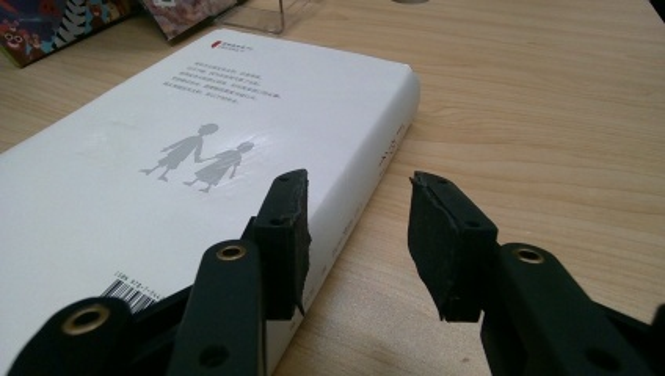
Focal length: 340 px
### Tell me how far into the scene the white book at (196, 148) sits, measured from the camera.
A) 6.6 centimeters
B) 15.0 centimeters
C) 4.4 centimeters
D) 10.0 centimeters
B

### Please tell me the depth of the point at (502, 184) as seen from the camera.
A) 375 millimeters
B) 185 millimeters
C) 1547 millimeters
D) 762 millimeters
B

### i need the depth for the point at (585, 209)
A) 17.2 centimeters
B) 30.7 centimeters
A

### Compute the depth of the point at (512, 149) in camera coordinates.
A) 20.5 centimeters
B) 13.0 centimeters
A

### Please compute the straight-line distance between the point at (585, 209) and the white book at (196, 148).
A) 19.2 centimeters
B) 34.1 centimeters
A

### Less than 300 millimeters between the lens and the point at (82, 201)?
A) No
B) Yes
B

